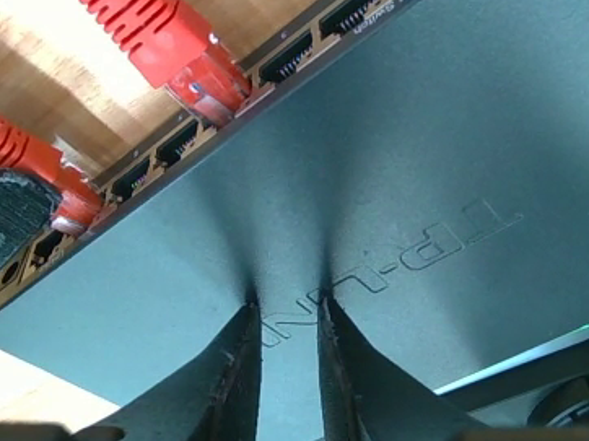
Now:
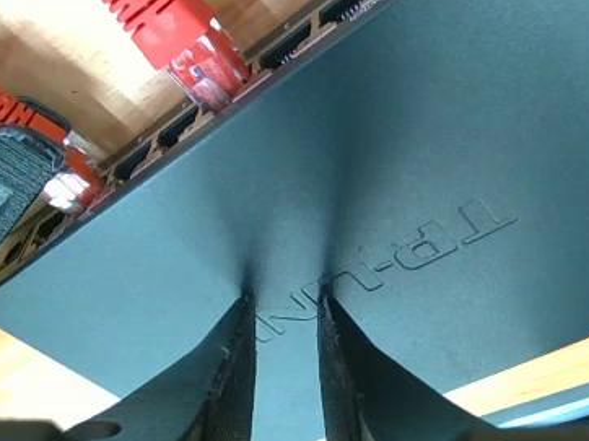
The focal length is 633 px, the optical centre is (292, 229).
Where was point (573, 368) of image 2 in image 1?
hidden
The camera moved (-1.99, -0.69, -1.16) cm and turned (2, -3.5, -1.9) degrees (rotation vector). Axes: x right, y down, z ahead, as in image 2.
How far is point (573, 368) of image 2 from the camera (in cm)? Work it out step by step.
Same point in image 1: hidden, so can't triangulate
Depth ≈ 20.2 cm
